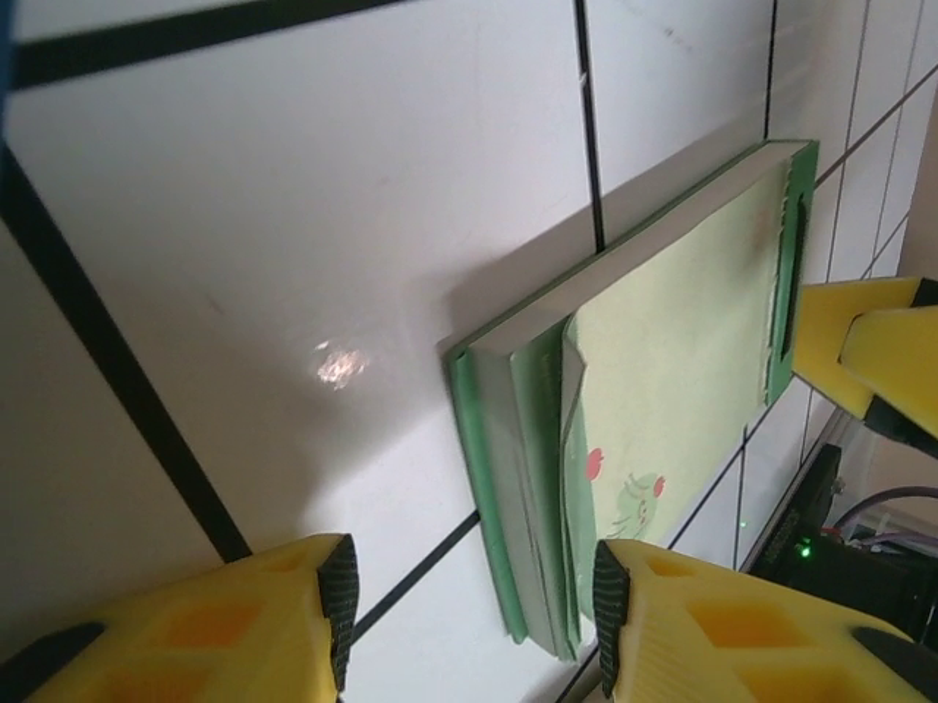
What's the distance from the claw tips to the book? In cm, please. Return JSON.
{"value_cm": 5.0}
